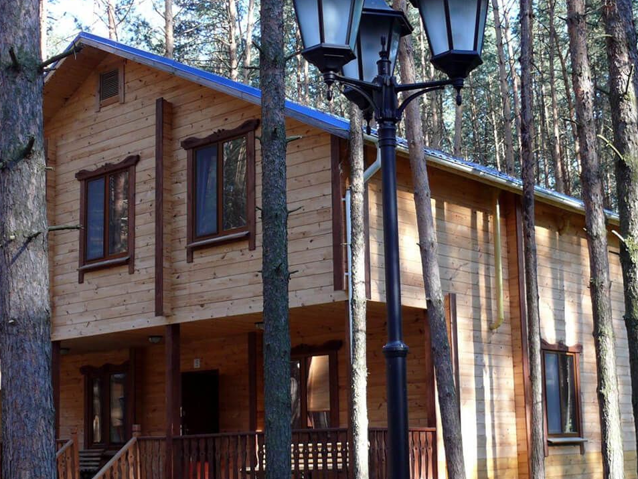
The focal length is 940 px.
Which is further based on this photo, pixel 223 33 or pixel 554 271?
pixel 223 33

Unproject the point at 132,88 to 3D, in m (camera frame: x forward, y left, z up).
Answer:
(17.78, 3.47, 2.81)

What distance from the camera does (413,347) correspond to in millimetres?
16627

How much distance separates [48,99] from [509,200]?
9044 millimetres

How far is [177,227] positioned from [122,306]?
184 cm

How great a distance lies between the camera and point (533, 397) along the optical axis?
15313 millimetres

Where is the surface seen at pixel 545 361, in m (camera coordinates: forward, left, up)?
(17.55, -4.25, -2.29)

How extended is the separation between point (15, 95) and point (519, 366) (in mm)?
11353

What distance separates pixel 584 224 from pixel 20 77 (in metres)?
14.0

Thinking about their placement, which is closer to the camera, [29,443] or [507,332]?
[29,443]

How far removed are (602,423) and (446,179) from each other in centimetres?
506

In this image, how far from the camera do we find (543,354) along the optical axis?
17492mm

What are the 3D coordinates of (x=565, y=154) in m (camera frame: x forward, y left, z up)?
(36.36, -9.52, 3.27)

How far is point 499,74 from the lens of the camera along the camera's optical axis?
35839mm

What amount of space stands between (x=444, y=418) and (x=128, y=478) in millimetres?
5695

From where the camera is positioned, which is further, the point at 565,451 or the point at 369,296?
the point at 565,451

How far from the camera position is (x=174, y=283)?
16.2 m

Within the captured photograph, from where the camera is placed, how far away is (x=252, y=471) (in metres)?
14.7

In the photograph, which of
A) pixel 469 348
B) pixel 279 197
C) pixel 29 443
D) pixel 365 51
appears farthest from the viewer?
pixel 469 348

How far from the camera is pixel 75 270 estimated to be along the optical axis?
18.0 meters

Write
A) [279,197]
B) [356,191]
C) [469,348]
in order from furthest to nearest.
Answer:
1. [469,348]
2. [356,191]
3. [279,197]

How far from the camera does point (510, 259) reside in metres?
17.2

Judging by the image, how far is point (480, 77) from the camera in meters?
41.1
